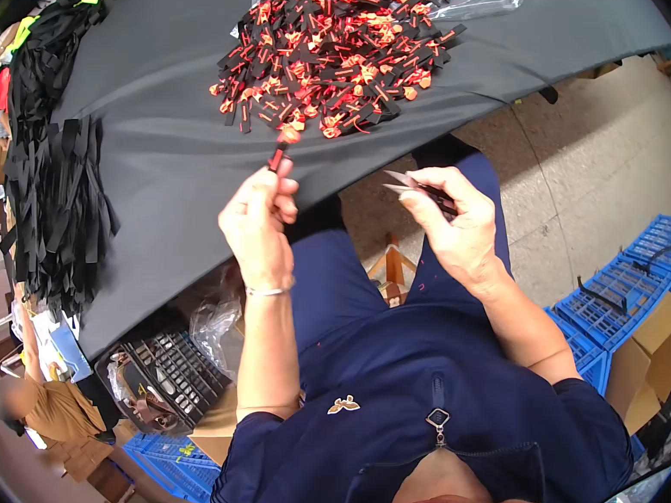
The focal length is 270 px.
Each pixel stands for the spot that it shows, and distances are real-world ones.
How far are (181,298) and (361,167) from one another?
836 millimetres

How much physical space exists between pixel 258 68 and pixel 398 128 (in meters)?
0.18

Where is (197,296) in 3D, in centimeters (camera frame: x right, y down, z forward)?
(-49.1, 16.3, 84.2)

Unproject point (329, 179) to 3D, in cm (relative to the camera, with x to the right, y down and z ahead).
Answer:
(-0.6, -8.3, 29.7)

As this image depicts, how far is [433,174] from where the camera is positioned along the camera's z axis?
21.9 cm

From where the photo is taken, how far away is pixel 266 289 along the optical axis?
0.25 m

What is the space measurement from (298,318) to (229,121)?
12.23 inches

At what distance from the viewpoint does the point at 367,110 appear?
253mm

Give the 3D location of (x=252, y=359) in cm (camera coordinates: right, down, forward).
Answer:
(-9.7, 12.8, 28.3)

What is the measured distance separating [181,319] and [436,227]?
877mm

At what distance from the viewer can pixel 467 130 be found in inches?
35.12

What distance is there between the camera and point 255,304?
0.26 meters

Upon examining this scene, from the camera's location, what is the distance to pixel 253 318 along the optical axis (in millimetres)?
264

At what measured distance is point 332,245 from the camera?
1.364ft

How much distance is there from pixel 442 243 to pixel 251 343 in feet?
0.75

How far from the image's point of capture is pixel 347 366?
35.2 cm

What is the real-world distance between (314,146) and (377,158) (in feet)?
0.24

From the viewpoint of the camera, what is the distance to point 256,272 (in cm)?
24.1
